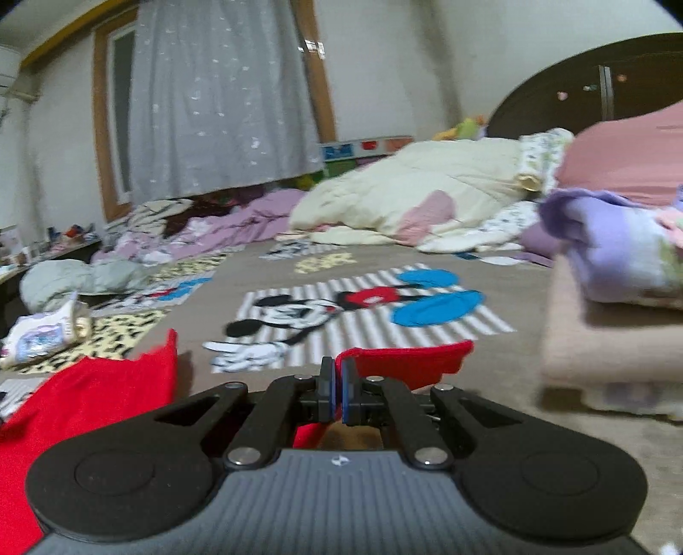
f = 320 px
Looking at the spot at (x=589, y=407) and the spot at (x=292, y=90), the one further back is the spot at (x=292, y=90).
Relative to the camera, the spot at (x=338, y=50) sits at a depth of 1480 mm.
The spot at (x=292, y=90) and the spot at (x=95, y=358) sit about 1613 mm from each other.
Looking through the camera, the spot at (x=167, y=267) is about 1127 mm away.
